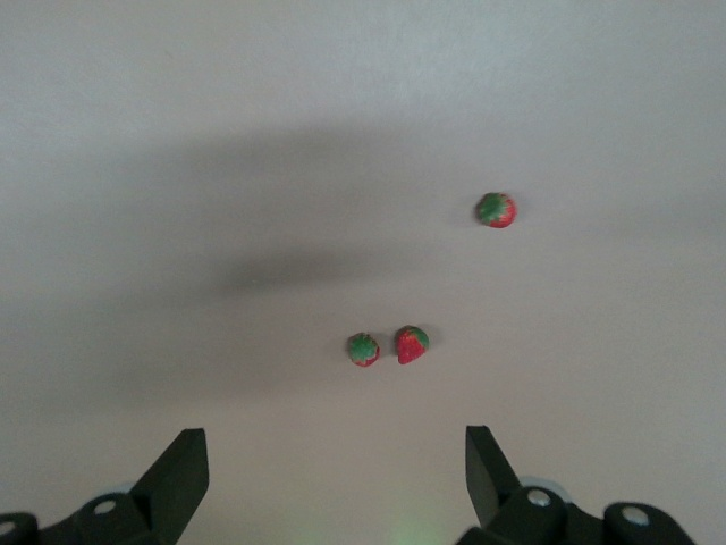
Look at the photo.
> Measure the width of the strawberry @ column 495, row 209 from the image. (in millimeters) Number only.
35
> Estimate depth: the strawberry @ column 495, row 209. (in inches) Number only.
15.7
